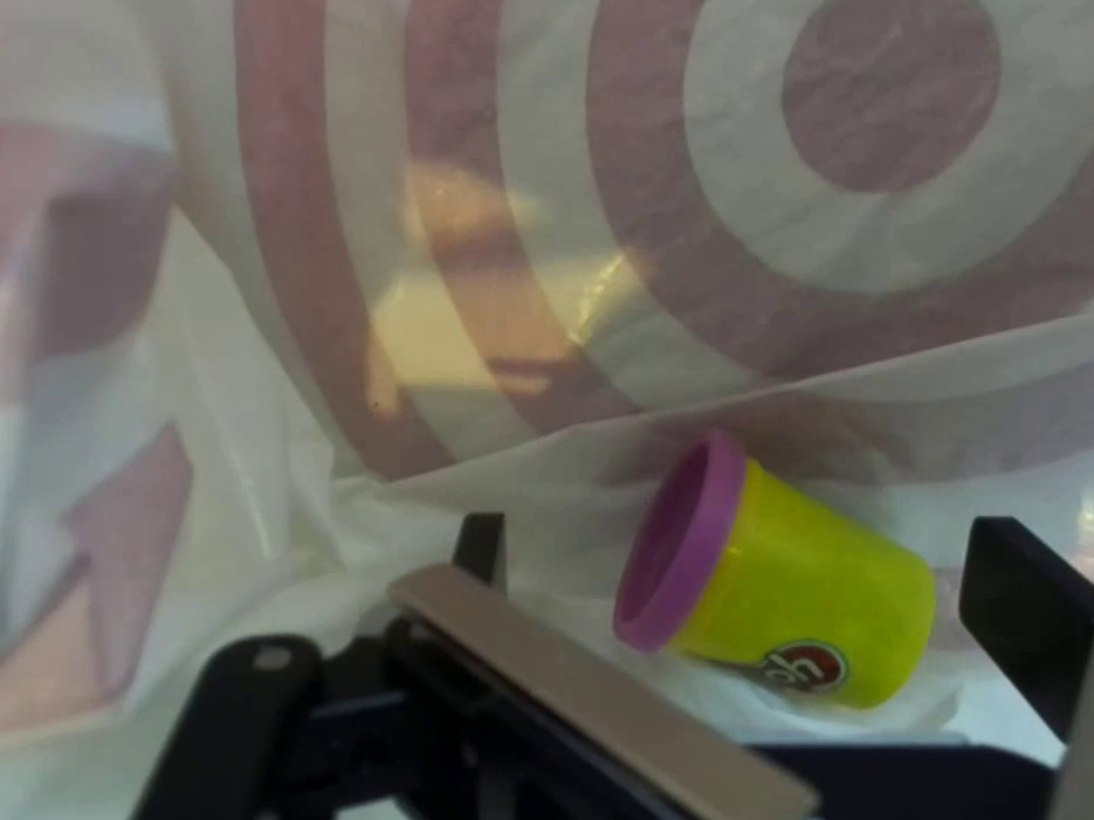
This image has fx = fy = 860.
distance camera to the small yellow tub located at (812, 586): 7 inches
the small yellow tub located at (812, 586) tip-to-tip length: 3 inches
